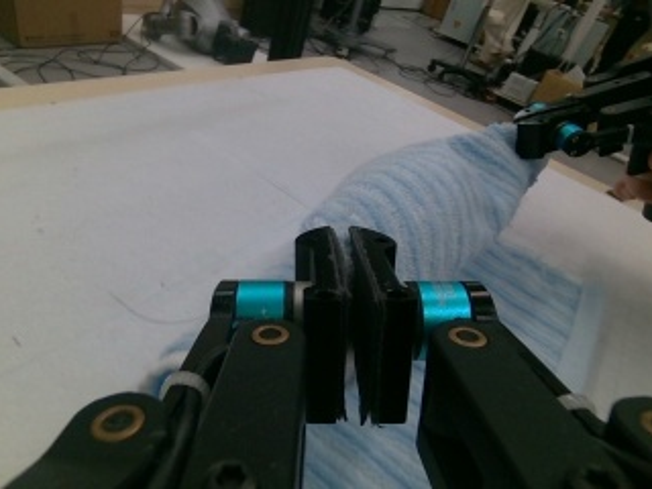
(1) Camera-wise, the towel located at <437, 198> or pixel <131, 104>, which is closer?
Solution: The towel located at <437, 198> is the nearer one.
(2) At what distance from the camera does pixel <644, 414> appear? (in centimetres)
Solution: Close to 5.8 centimetres.
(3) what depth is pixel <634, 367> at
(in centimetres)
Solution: Looks like 26.9 centimetres.
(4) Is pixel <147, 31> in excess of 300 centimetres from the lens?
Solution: No
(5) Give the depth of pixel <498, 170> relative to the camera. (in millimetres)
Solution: Estimated at 248 millimetres.
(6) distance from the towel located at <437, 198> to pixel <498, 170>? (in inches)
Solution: The distance is about 2.7 inches.
